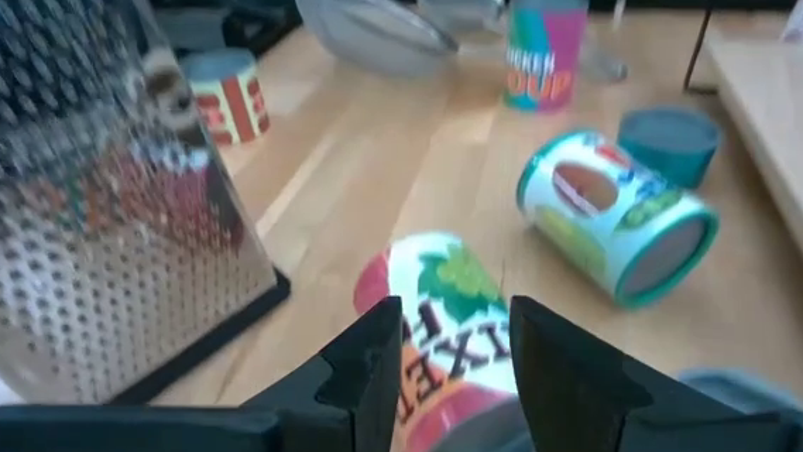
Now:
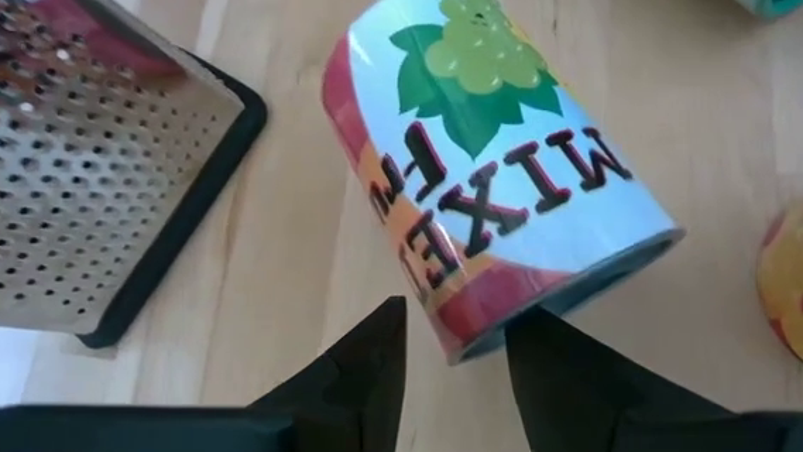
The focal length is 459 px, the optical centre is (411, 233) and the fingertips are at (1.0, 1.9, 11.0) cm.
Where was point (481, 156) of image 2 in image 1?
[464, 324]
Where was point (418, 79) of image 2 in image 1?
[432, 280]
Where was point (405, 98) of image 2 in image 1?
[421, 287]
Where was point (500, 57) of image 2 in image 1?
[479, 281]
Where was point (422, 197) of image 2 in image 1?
[423, 343]
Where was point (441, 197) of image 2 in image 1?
[436, 344]
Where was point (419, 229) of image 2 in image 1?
[418, 363]
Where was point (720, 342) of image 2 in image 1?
out of view
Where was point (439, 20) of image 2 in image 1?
[446, 255]
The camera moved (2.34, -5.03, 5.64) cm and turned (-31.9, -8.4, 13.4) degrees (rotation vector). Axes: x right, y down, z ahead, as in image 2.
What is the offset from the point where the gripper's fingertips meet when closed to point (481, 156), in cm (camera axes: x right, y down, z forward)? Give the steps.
In image 1: (464, 324)
Lens distortion: small
With the camera's turn undone = (464, 324) rotated by (31.9, 8.4, -13.4) degrees = (530, 35)
Disparity in y = 35 − 156 = -121 px
Pixels from centre = 35 − 233 = -198 px
Depth = (focal length × move down − pixels from centre × move ahead) ÷ disparity = (459 × (-5.03) − (-198) × 5.64) ÷ (-121) = (-2308.77 − (-1116.72)) ÷ (-121) = -1192.05 ÷ (-121) = 9.9 cm
Right of the camera = (x − centre x) × depth ÷ focal length = (481 − 411) × 9.9 ÷ 459 = 1.5 cm
Down from the camera = (y − centre y) × depth ÷ focal length = (156 − 233) × 9.9 ÷ 459 = -1.7 cm
From the fingertips = (right, down, depth) − fingertips = (1.5, -1.7, 9.9) − (1.0, 1.9, 11.0) = (0.5, -3.6, -1.1) cm
Would the fingertips close on that exact spot? no
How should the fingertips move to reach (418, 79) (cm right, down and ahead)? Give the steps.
In image 1: (432, 280)
Lens distortion: small
With the camera's turn undone = (432, 280) rotated by (31.9, 8.4, -13.4) degrees = (486, -7)
Disparity in y = -7 − 79 = -86 px
Pixels from centre = -7 − 233 = -240 px
Depth = (focal length × move down − pixels from centre × move ahead) ÷ disparity = (459 × (-5.03) − (-240) × 5.64) ÷ (-86) = (-2308.77 − (-1353.6)) ÷ (-86) = -955.17 ÷ (-86) = 11.1 cm
Right of the camera = (x − centre x) × depth ÷ focal length = (418 − 411) × 11.1 ÷ 459 = 0.2 cm
Down from the camera = (y − centre y) × depth ÷ focal length = (79 − 233) × 11.1 ÷ 459 = -3.7 cm
From the fingertips = (right, down, depth) − fingertips = (0.2, -3.7, 11.1) − (1.0, 1.9, 11.0) = (-0.8, -5.6, 0.1) cm
Would the fingertips close on that exact spot? no
